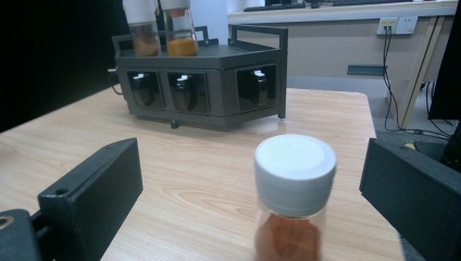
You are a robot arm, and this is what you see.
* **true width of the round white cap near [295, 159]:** 5.8 centimetres
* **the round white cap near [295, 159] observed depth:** 18.5 centimetres
